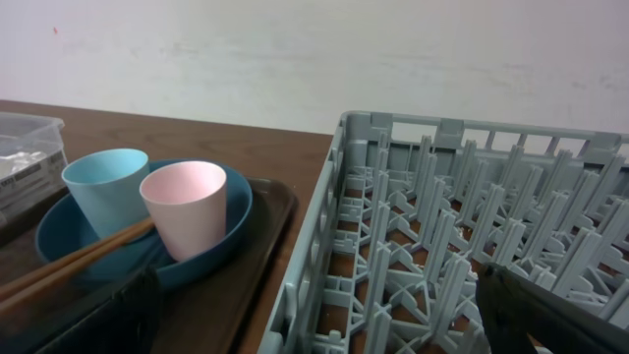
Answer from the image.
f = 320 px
If the end effector should aim straight at the brown tray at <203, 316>, what in-plane move is needed? 3.7 inches left; 6.1 inches down
Hey, is the light-blue cup at <105, 205> within 6 inches of your fingertips right now? True or false? false
Is the pale-pink cup at <184, 188> leftward or rightward of the gripper? left
How far ahead of the fingertips is the brown tray, measured along the gripper's pointing direction? 5.0 inches
